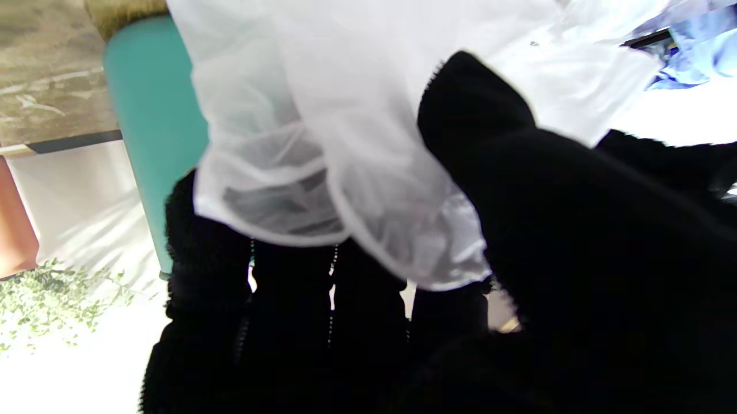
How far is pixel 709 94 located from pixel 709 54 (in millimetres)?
147

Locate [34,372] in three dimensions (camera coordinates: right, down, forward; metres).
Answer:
(-0.453, 0.234, 0.430)

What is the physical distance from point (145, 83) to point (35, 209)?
16.12 inches

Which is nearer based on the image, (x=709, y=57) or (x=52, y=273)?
(x=52, y=273)

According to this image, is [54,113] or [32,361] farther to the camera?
[32,361]

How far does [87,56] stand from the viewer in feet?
0.661

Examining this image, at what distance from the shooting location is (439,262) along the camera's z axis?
100 mm

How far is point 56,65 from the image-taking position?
0.661ft

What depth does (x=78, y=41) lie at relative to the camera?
181mm

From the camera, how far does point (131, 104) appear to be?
6.89 inches

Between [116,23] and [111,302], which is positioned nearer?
[116,23]

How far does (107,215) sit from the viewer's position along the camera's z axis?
0.458 metres

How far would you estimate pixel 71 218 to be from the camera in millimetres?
437

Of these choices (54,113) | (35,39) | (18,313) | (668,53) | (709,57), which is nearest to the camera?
(35,39)

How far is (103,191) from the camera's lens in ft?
1.491

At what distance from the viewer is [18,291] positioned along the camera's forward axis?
16.20 inches

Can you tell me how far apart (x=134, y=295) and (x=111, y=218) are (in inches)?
4.89

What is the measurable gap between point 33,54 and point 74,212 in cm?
34.4

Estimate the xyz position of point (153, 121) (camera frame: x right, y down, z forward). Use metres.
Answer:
(-0.112, -0.046, 0.172)

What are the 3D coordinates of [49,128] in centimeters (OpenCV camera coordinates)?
(-33.1, -8.3, 33.2)

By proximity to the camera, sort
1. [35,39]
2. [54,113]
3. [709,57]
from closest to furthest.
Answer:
1. [35,39]
2. [54,113]
3. [709,57]

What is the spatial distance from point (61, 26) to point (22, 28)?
0.65 inches
